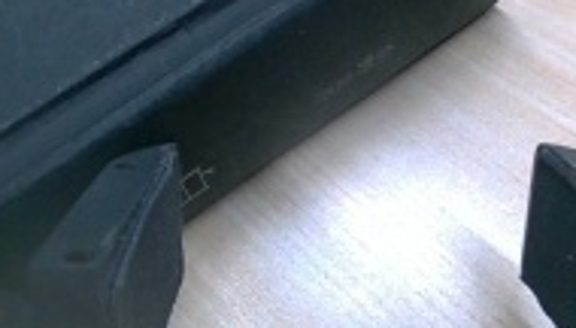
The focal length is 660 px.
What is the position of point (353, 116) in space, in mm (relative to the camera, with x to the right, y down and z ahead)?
(14, -10, 138)

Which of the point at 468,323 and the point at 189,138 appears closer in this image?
the point at 189,138

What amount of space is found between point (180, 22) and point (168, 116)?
0.49 inches

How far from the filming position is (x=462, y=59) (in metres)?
0.141

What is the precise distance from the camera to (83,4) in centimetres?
8.8

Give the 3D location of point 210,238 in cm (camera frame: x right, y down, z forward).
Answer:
(-1.5, 1.4, 12.9)

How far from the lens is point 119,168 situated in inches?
3.30

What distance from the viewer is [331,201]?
0.427 ft

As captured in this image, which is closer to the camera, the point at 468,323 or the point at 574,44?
the point at 468,323

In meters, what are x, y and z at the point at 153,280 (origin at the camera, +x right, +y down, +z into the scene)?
(-0.016, 0.014, 0.077)

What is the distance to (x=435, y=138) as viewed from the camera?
13.4cm

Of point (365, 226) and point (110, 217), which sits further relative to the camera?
point (365, 226)

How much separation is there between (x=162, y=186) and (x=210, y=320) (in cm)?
4.8

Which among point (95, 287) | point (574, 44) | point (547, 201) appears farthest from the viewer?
point (574, 44)

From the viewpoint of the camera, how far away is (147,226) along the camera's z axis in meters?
0.074

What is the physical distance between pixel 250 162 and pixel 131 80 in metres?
0.041

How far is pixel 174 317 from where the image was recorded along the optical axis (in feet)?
0.403

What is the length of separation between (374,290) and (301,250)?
0.016 m

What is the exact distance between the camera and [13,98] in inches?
3.28

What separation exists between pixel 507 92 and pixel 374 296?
0.170 feet

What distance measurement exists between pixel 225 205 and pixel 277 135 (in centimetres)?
2.8

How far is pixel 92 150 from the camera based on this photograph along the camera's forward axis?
0.273 ft

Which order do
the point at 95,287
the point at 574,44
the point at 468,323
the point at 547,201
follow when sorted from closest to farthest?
the point at 95,287, the point at 547,201, the point at 468,323, the point at 574,44
